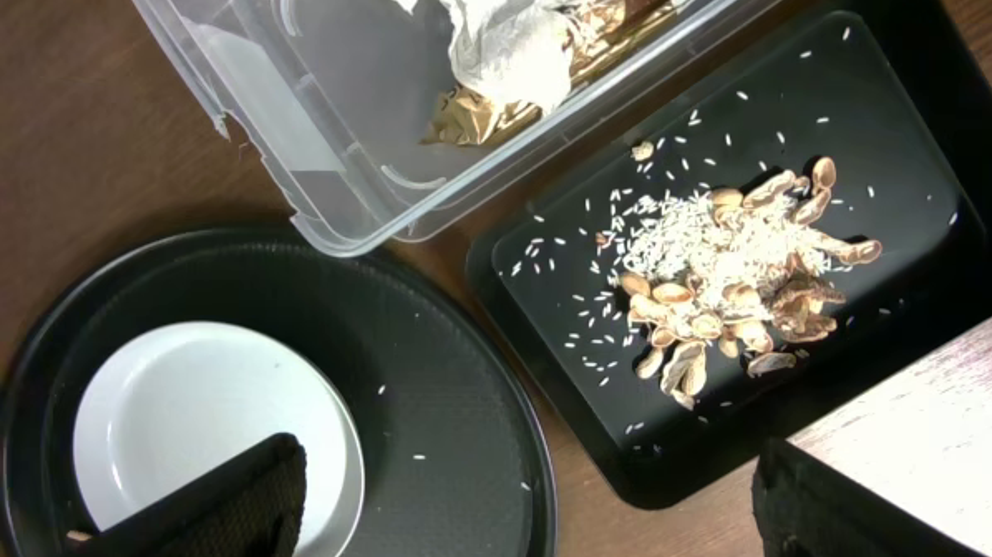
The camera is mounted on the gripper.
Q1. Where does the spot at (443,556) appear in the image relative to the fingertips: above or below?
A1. below

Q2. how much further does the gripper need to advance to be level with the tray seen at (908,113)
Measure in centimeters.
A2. ~24.0 centimetres

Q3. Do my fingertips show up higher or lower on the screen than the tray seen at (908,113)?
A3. lower

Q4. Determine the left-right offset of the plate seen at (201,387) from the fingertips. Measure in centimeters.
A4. left by 20.9 centimetres

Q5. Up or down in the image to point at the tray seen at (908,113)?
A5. up

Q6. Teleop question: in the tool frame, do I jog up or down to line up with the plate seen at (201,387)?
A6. down

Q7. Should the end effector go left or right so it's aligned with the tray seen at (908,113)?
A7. right

